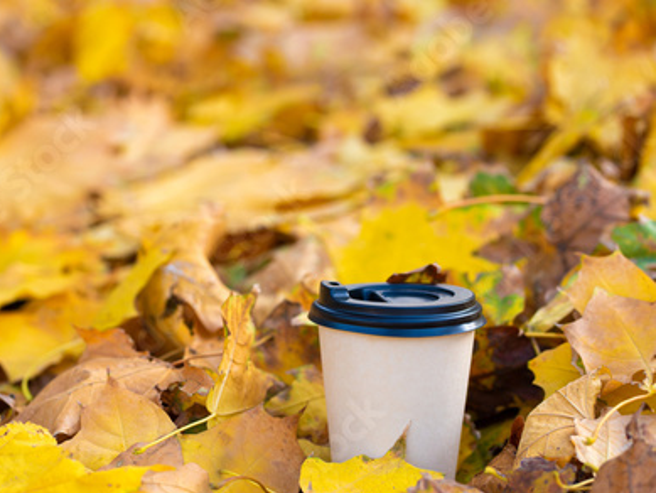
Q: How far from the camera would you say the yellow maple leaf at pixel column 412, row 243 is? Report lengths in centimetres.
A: 76.3 centimetres
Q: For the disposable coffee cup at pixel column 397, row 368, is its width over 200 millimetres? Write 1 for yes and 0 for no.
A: 0
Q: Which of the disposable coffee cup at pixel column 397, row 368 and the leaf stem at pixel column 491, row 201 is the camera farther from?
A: the leaf stem
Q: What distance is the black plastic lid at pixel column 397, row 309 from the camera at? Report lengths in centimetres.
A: 58.0 centimetres
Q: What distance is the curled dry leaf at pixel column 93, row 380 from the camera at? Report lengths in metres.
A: 0.661 metres
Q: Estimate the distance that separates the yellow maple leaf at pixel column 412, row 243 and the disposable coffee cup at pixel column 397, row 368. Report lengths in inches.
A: 7.3 inches
